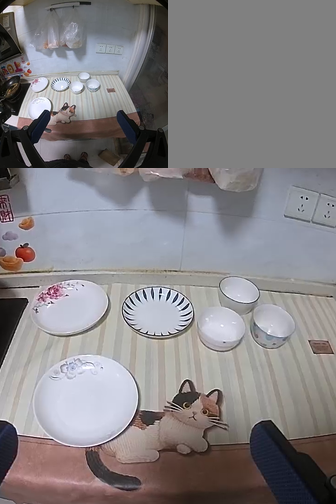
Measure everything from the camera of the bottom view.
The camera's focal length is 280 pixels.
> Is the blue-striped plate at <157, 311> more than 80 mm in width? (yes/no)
yes
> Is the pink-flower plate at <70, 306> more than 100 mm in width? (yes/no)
yes
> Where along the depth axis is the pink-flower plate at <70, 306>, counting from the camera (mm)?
775
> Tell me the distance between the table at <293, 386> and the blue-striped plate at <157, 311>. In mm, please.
401
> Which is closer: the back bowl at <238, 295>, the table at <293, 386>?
table
